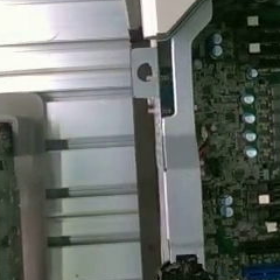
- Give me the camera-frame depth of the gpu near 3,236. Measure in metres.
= 0.315
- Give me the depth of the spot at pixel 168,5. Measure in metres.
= 0.212
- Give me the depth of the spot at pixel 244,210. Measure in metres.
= 0.359
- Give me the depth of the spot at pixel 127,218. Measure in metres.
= 0.380
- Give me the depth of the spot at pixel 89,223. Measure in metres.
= 0.381
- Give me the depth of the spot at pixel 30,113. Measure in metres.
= 0.374
